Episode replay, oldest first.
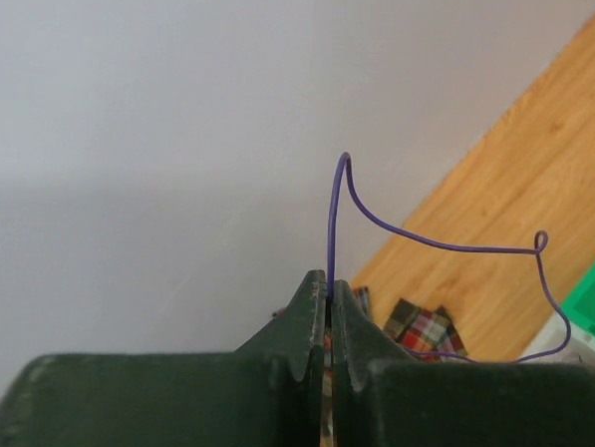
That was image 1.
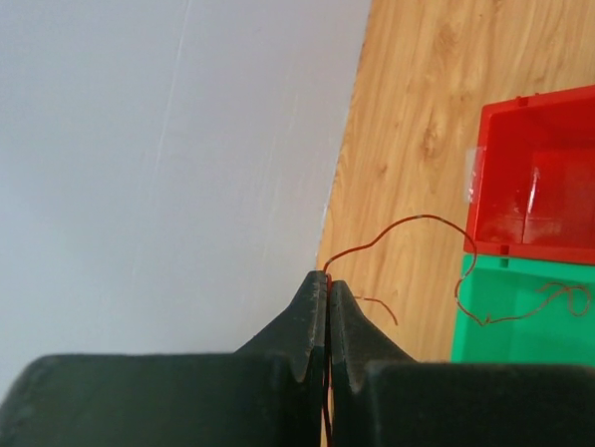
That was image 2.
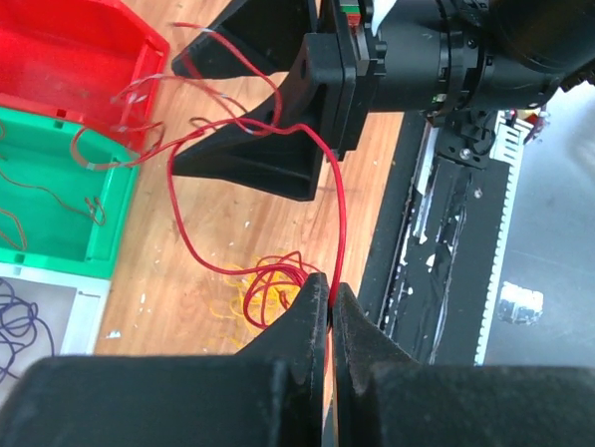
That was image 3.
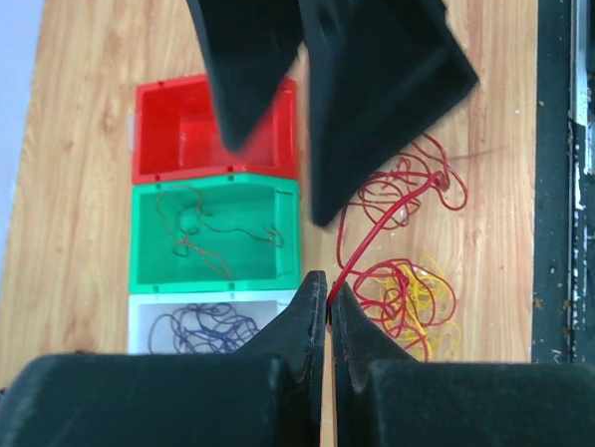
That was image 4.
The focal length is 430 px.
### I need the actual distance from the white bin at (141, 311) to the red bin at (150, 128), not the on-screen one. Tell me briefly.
About 21.4 centimeters, straight-line.

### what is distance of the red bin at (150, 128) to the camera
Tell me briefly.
Roughly 52.5 centimeters from the viewpoint.

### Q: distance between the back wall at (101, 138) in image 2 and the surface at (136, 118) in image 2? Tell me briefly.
About 3.8 centimeters apart.

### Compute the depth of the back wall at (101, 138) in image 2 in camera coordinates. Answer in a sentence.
I'd say 42.4 centimeters.

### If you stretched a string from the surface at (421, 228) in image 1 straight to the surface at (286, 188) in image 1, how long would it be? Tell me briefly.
About 22.1 centimeters.

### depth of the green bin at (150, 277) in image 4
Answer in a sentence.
That's 49.8 centimeters.

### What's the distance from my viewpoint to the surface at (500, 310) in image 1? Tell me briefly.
Roughly 50.0 centimeters from the viewpoint.

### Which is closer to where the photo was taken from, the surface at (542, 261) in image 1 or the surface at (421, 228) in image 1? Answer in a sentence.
The surface at (542, 261) in image 1 is nearer.

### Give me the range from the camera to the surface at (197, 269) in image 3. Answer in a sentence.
The surface at (197, 269) in image 3 sits about 44.5 centimeters away.

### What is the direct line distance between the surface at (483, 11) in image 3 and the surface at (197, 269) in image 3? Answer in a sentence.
The distance is about 34.5 centimeters.

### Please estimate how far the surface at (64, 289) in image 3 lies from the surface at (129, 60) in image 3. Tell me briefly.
Roughly 24.1 centimeters in a straight line.

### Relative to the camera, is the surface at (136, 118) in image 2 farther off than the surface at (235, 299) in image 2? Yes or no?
No

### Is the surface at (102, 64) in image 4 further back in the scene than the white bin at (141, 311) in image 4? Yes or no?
Yes

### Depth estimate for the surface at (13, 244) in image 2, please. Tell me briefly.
Around 39.7 centimeters.

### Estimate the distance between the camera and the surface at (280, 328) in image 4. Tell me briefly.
Roughly 9.5 centimeters from the viewpoint.

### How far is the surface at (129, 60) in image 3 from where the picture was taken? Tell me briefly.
46.5 centimeters.

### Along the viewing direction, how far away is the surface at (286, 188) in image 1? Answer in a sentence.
Its depth is about 55.3 centimeters.

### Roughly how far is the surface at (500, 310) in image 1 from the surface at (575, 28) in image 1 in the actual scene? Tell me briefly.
Best guess: 42.6 centimeters.

